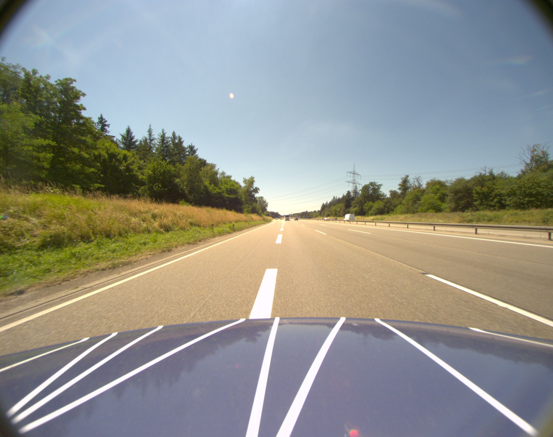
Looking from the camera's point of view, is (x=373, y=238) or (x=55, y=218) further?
(x=373, y=238)

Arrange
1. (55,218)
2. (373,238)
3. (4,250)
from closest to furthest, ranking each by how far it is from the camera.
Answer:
(4,250)
(55,218)
(373,238)

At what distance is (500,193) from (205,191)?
67945 millimetres

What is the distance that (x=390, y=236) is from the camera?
1407 centimetres

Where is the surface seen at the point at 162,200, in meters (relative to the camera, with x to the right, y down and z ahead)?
(-22.13, -3.98, 37.38)

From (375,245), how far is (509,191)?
57.7 m

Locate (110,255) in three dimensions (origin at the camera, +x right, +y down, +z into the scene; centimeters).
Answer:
(-629, 131, 729)

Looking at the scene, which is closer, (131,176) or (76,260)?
(76,260)

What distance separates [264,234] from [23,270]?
607 inches

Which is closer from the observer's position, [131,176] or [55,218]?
[55,218]

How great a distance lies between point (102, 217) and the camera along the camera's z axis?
932 cm

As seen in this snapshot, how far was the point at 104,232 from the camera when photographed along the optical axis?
27.0 ft

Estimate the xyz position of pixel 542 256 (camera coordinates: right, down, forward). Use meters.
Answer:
(9.35, 1.25, 6.87)

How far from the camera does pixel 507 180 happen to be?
51.0m

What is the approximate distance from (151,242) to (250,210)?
60.8 metres

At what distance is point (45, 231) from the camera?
6.63 metres

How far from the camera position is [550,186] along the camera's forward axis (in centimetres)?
3971

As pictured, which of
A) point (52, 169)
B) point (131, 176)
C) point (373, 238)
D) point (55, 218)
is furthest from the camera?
point (131, 176)

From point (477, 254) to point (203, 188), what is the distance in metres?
43.3

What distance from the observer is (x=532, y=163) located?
6688 cm

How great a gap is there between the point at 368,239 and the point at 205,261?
10.2 metres

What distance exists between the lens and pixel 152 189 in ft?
118

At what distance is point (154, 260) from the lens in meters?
7.91
